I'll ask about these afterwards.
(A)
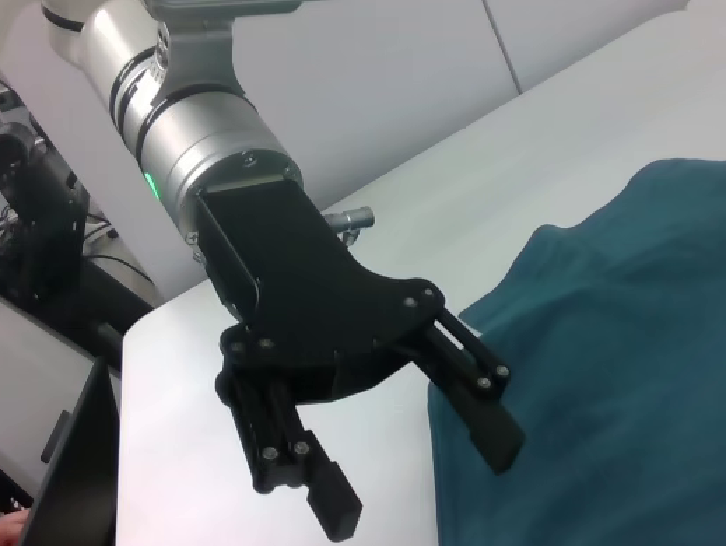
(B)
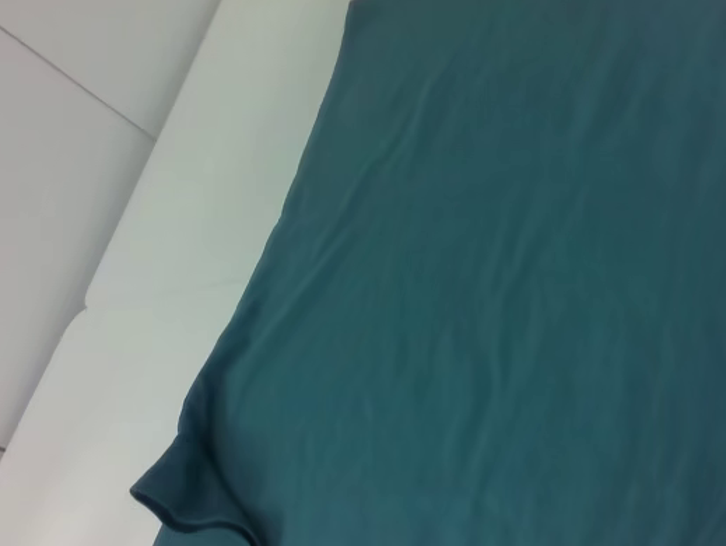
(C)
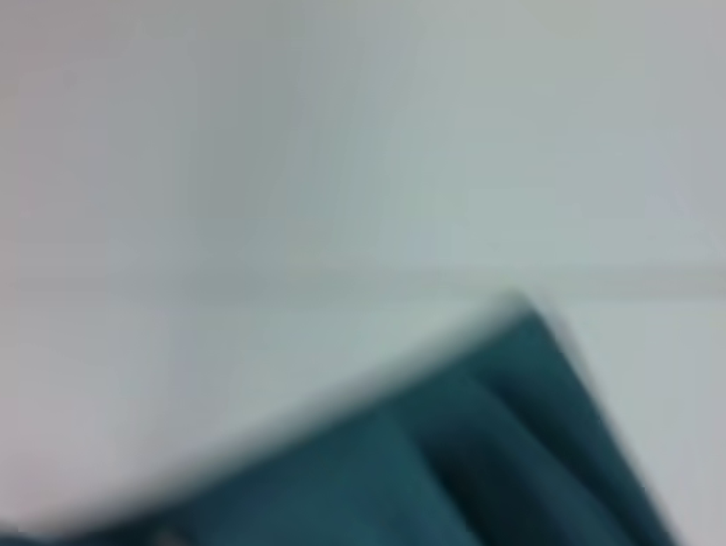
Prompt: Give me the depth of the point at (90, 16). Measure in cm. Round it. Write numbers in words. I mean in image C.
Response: Sixty-five centimetres

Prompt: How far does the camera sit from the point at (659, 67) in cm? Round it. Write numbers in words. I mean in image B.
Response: Forty-seven centimetres

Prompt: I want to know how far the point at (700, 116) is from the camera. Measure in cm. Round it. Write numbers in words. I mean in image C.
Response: Forty-one centimetres

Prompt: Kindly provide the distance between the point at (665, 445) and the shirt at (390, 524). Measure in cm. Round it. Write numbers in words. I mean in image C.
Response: Twelve centimetres

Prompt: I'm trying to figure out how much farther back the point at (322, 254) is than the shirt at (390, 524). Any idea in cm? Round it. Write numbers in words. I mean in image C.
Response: Nine centimetres

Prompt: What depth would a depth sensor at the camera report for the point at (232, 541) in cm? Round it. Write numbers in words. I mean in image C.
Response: Thirty-nine centimetres

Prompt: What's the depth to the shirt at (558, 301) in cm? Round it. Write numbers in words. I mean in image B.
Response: Forty-three centimetres

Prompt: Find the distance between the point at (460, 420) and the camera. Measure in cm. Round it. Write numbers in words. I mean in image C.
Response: Thirty-seven centimetres

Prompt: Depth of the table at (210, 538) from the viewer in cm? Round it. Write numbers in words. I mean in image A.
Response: Forty-seven centimetres

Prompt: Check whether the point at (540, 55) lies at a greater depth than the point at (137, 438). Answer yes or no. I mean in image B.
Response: No

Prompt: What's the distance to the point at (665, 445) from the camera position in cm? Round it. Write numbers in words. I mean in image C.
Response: Thirty-four centimetres

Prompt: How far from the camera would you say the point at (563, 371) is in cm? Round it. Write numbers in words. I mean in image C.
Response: Thirty-seven centimetres

